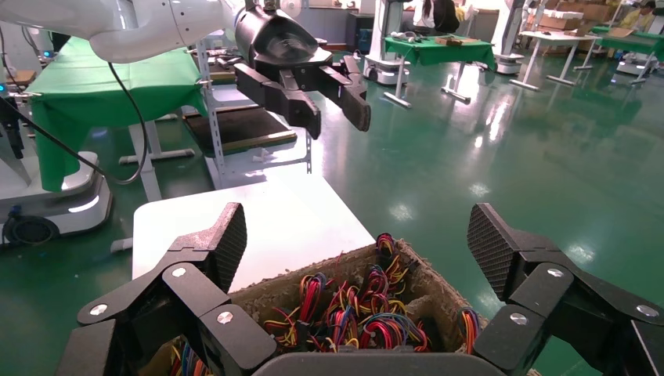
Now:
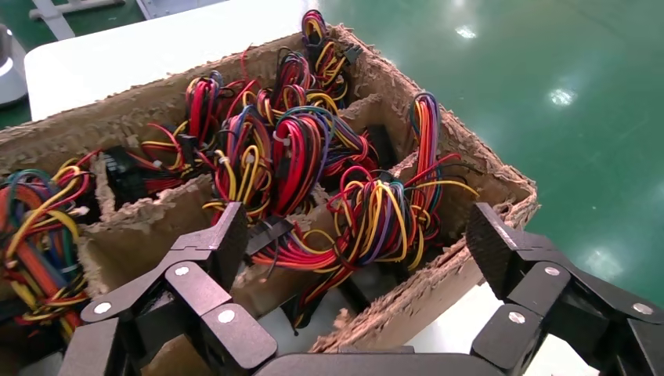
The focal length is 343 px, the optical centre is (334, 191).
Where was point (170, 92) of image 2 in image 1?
[287, 284]
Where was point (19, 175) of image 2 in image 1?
hidden
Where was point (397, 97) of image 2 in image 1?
[445, 301]
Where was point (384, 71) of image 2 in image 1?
[435, 281]
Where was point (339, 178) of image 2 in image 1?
hidden
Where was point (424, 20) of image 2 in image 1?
[443, 187]
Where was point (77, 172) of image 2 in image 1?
hidden
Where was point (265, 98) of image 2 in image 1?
[354, 295]
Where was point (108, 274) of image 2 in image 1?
out of view
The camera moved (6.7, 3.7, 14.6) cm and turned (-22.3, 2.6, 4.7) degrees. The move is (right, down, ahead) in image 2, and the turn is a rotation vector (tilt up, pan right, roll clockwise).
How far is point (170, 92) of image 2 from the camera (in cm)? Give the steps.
Same point in image 1: (287, 284)
Lens distortion: small
With the camera's turn undone = (287, 284) rotated by (22.3, -2.6, -4.7) degrees = (275, 152)
Parallax in x = 275 - 170 = 105 px
Pixels from centre = 275 - 334 = -59 px
Depth = (focal length × move right - pixels from centre × move ahead) / parallax = (343 × 6.7 - (-59) × 14.6) / 105 = (2298.1 - (-861.4)) / 105 = 3159.5 / 105 = 30.1 cm
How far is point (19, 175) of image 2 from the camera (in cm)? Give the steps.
Same point in image 1: hidden, so can't triangulate
Estimated depth ≈ 23.7 cm
